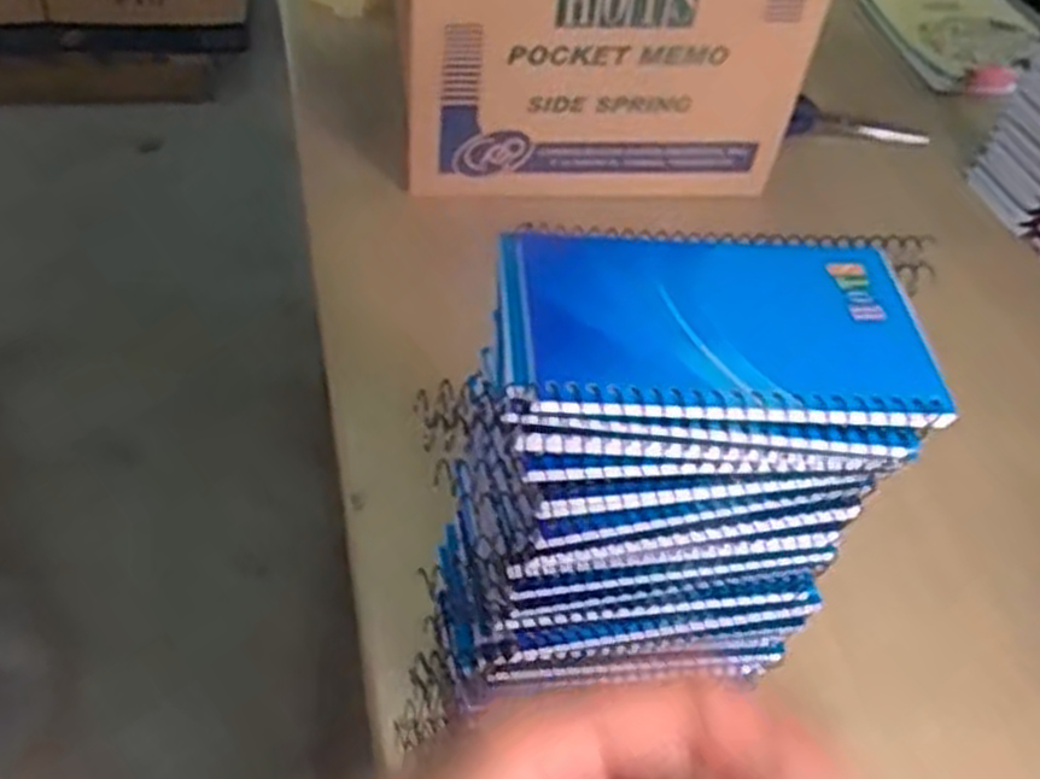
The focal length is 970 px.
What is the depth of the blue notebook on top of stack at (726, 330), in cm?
33.2
